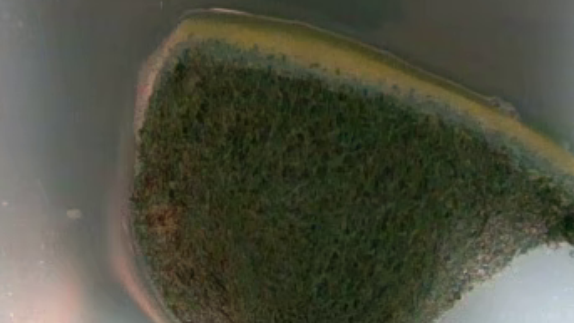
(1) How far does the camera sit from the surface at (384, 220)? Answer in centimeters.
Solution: 7.7 centimeters.
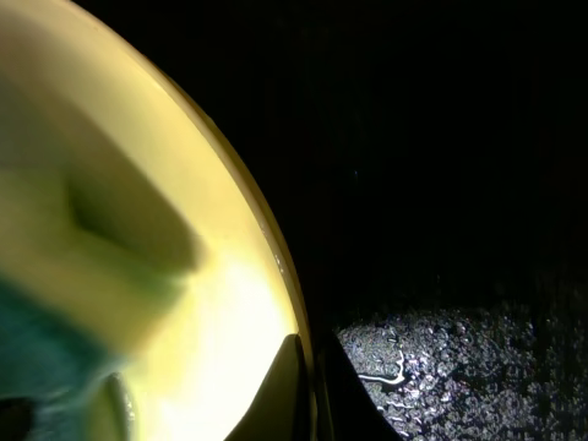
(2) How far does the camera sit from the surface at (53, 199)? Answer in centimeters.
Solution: 11.3 centimeters.
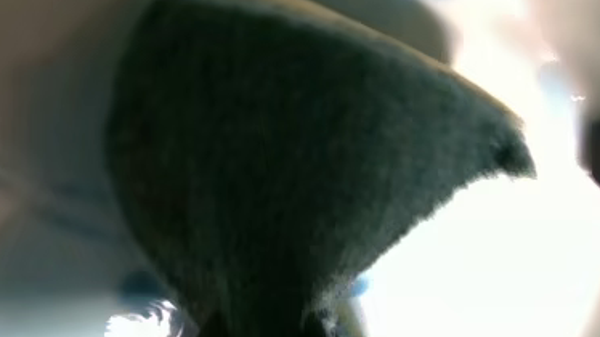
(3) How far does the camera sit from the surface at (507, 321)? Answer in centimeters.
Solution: 13.6 centimeters.
